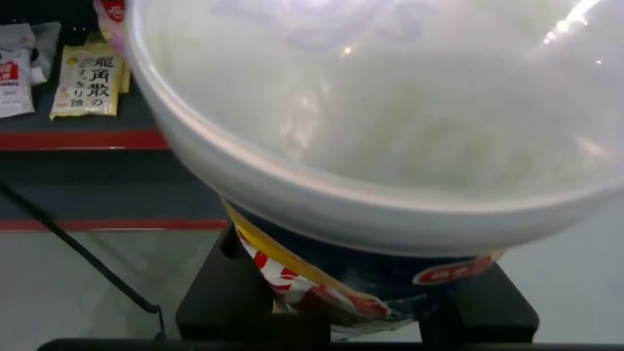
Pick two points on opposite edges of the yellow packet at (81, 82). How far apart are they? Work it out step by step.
Real span ≈ 12.2 cm
Edges: (60, 79), (118, 88)
Span in pixels = √((118 - 60)² + (88 - 79)²) = 59 px
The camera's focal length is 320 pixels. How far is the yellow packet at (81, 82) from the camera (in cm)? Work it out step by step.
Distance = focal length · real span / span in pixels = 320 · 12.2 / 59 = 66.2 cm
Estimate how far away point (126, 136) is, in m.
0.680
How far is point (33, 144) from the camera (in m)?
0.672
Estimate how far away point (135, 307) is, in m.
0.994
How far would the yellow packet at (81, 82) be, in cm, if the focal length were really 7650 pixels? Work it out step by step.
Distance = focal length · real span / span in pixels = 7650 · 12.2 / 59 = 1581.9 cm
